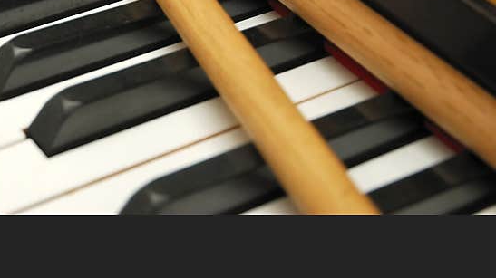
Need depth of the wooden drumstick at (218, 43) from the camera. [metres] Answer in a sentence.
=> It's roughly 0.488 meters from the lens.
